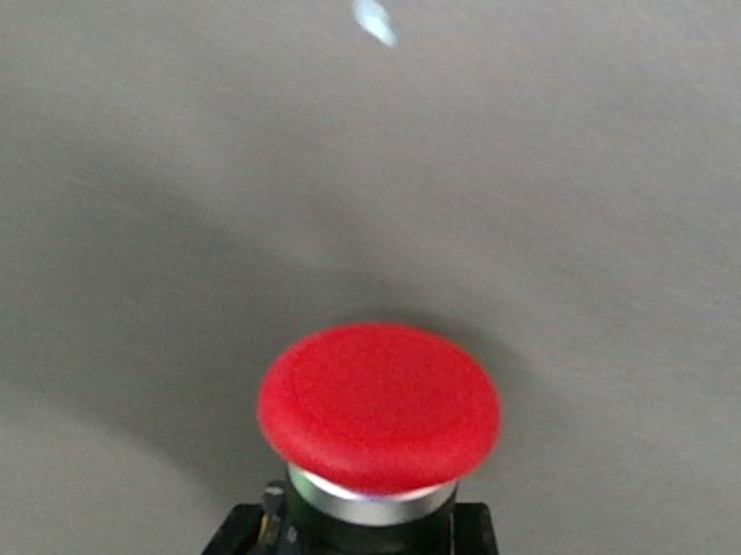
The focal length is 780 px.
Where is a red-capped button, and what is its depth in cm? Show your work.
Position in the image: (373, 407)
Edges: (259, 408), (497, 408)
Apparent span = 497 − 259 = 238 px
True span ≈ 3.8 cm
Depth = focal length × true span / apparent span = 780 × 3.8 / 238 = 12.5 cm
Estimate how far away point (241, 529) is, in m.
0.148
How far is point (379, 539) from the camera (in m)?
0.123
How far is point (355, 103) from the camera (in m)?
0.140
